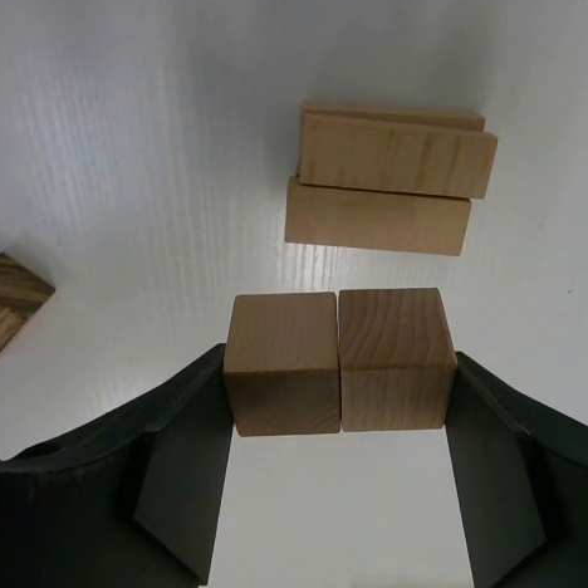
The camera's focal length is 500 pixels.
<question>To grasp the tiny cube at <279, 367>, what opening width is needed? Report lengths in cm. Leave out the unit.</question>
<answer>3</answer>
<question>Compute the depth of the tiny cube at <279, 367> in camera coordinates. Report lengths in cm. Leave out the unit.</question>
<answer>13</answer>
